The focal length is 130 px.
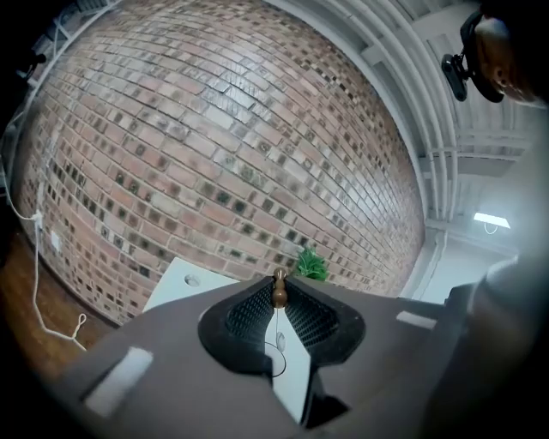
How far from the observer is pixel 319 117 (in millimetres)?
508

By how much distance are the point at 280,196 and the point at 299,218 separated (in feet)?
0.435

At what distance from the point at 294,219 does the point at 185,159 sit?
48.2 centimetres

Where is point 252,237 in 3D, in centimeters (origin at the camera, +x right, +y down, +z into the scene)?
(-9.4, 8.4, 50.8)

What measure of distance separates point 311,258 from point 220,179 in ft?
1.525

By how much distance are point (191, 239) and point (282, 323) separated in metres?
0.454

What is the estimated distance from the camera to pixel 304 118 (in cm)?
48.5

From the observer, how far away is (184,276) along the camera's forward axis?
35.5 cm

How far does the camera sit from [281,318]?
0.417m

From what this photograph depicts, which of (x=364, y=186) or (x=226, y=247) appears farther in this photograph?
(x=364, y=186)

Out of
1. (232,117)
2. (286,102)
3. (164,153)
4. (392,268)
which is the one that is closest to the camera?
(164,153)

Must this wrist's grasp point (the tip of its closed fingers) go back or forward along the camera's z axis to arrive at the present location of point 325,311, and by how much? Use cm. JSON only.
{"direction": "back", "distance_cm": 5.6}

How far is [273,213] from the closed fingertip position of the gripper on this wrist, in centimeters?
41.5

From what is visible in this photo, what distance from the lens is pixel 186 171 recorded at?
37.7cm

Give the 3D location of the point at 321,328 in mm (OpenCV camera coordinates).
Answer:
(24, 60, 55)

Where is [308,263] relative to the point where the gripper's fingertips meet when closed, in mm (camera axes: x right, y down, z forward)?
(122, 137, 391)

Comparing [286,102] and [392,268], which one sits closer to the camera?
[286,102]

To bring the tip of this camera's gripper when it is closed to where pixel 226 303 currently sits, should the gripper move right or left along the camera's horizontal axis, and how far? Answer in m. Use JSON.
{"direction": "left", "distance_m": 0.034}

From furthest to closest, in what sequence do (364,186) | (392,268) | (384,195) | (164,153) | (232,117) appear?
(392,268)
(384,195)
(364,186)
(232,117)
(164,153)

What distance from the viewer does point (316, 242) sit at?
63.3 cm

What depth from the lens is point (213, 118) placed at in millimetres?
368

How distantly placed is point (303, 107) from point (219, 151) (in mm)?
417

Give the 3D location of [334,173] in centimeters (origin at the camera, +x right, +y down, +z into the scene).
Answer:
(28.6, -21.4, 59.2)

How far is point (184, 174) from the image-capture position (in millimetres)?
375

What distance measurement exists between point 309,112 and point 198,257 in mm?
776

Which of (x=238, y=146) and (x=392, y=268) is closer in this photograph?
(x=238, y=146)

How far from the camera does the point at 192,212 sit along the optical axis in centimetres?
41.0
